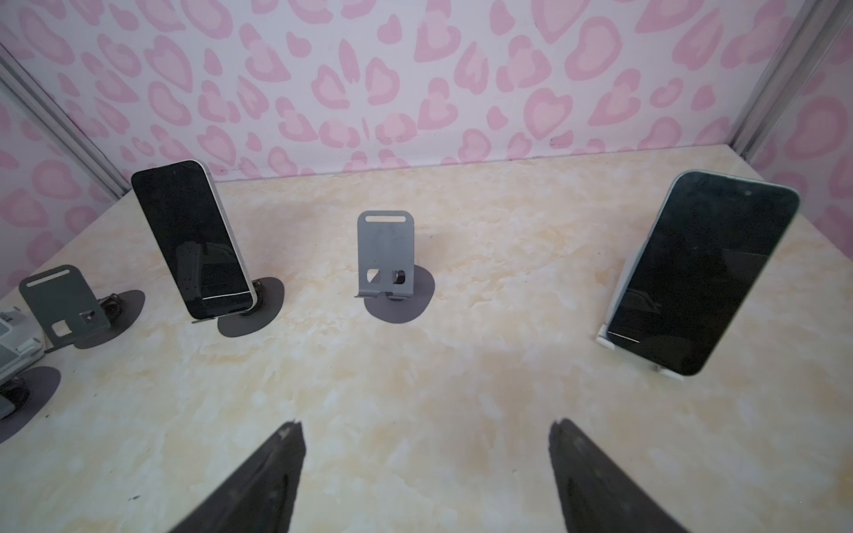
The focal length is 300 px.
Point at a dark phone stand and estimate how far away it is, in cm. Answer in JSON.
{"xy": [87, 315], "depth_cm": 35.9}
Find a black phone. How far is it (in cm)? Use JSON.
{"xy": [724, 217], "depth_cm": 21.8}
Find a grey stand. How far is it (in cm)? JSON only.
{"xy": [238, 324], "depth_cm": 36.3}
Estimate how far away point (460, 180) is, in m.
0.49
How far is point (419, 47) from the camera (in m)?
0.44
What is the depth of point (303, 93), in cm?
50.5
